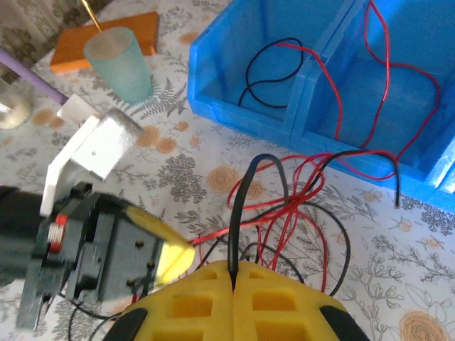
Reading the photo left to right like a line of English text, do you come to the teal cup before or after the photo's centre? before
If the two vertical halves of the frame changed places, would the teal cup be found to the left of the centre line? no
